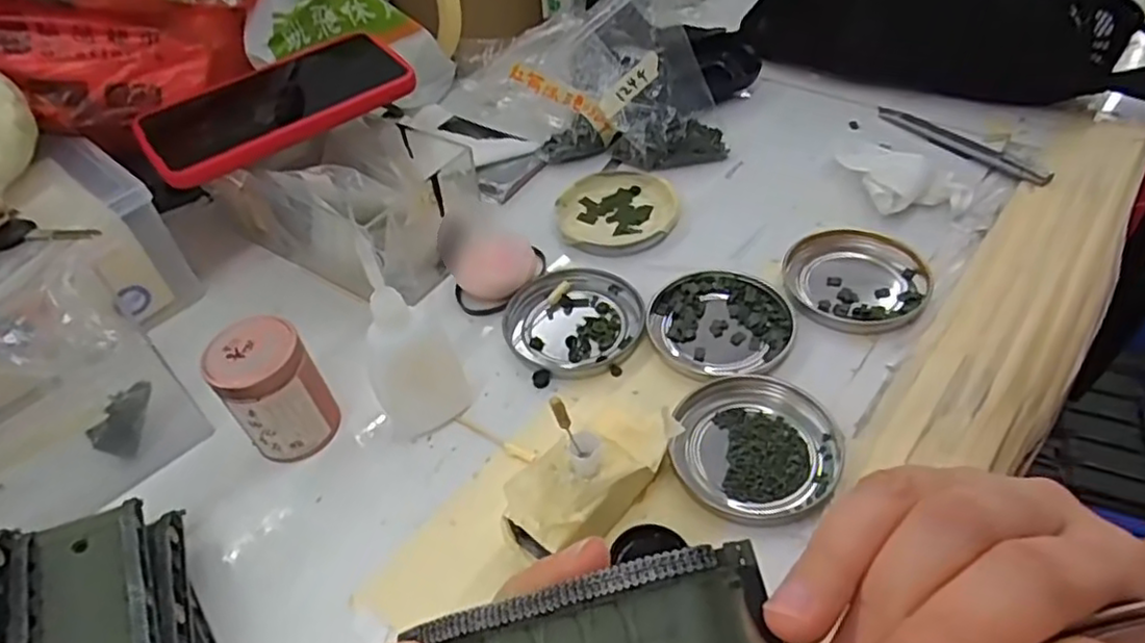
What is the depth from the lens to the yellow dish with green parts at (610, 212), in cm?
47.2
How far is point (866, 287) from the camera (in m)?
0.408
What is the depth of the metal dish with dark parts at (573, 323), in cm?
41.2
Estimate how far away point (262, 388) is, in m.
0.332
